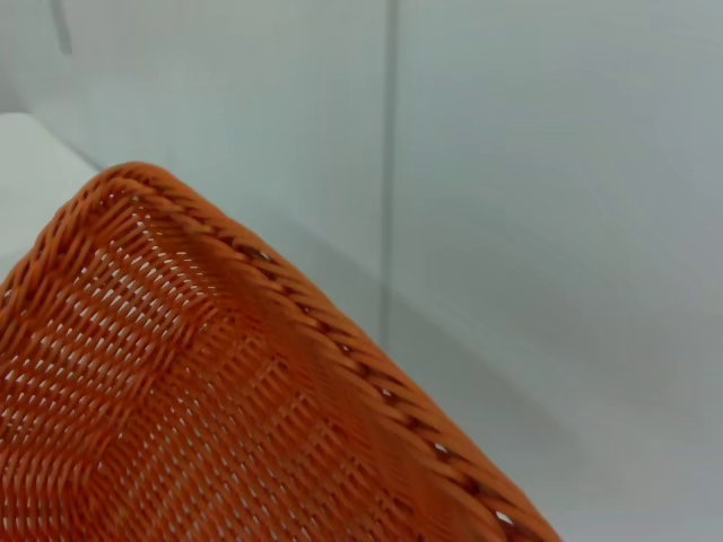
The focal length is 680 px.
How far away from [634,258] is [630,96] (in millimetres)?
64

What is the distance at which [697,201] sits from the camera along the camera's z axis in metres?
0.247

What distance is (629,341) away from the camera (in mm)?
292

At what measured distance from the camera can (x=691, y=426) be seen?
283 mm

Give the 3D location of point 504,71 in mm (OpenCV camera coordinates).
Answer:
(56, -83, 285)

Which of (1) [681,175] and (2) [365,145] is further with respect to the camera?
(2) [365,145]

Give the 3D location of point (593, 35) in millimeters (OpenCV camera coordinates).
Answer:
(81, -86, 250)

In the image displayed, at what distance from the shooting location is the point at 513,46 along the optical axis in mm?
277

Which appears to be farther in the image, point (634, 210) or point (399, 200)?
point (399, 200)

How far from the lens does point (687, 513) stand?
11.39 inches

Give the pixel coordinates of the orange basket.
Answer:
(193, 395)

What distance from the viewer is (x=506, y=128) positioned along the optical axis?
29.5 cm

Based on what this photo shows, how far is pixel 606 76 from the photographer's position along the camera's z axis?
0.253 meters

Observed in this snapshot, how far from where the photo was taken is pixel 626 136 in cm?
25.7

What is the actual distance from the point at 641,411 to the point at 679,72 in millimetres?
144

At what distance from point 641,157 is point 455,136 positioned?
8.9 centimetres

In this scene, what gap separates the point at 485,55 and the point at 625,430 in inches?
6.86
